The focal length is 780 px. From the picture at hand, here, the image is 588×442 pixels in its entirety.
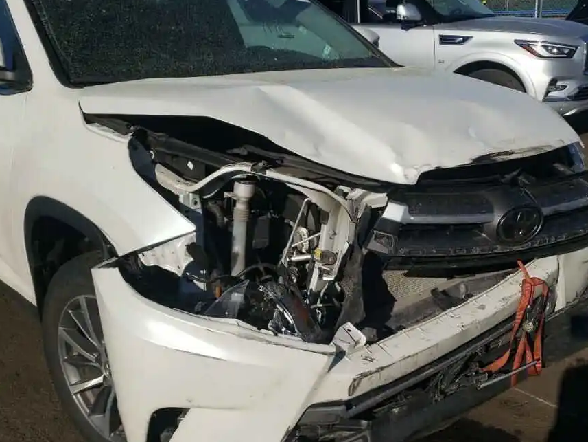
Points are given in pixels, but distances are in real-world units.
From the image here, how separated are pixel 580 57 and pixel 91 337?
764 centimetres

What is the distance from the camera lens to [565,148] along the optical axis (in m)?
2.96

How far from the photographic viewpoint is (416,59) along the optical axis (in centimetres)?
947

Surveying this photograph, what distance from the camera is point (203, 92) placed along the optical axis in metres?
2.80

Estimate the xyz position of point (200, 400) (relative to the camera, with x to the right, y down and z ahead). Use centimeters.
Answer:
(-26, 50, 216)

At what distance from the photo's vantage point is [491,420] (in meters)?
3.32

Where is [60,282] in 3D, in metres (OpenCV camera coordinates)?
(-0.87, 0.23, 2.90)

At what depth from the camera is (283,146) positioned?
2.49 m

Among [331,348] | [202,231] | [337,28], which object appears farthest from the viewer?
[337,28]

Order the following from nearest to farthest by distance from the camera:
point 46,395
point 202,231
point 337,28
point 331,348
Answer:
point 331,348
point 202,231
point 46,395
point 337,28

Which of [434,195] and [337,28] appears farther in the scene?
[337,28]

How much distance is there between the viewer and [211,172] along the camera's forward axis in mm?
2751

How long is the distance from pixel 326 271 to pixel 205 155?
0.56 meters

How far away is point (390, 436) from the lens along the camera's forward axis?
2.39m

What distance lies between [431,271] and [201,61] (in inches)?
62.5

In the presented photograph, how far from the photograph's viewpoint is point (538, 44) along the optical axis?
885cm

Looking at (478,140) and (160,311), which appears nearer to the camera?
(160,311)

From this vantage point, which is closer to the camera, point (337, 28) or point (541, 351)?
point (541, 351)

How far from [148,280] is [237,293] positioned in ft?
0.92

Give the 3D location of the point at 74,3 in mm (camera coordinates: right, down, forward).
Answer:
(-959, -945, 3461)

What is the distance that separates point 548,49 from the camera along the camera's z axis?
8.83m

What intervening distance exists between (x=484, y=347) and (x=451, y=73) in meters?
1.48

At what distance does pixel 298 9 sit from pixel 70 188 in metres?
1.97
